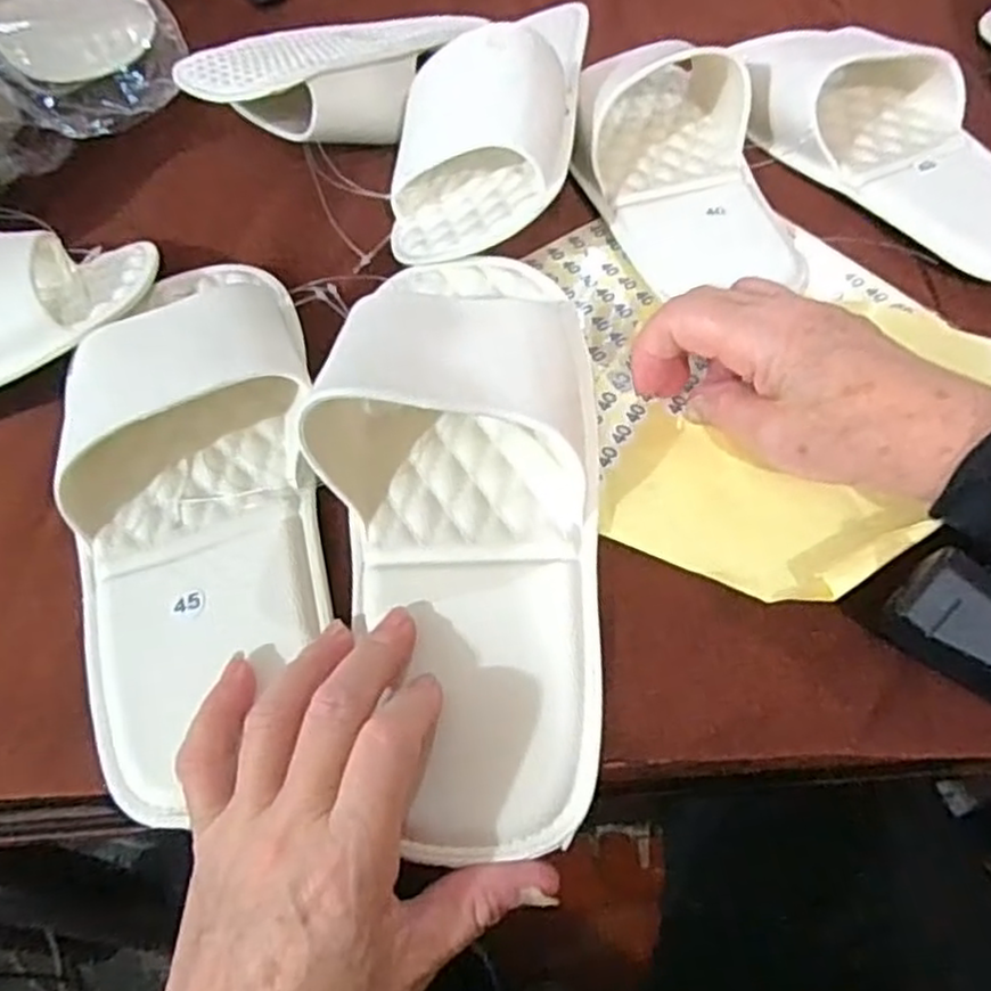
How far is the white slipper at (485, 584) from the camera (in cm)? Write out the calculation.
Edges: (431, 265), (497, 861)
Physical size parallel to the image plane ≈ 23.4 cm
Size in the image = √((497 - 431)² + (861 - 265)²) = 600 px
Focal length ≈ 800 px
Distance = focal length × physical size / size in the image = 800 × 23.4 / 600 = 31.2 cm
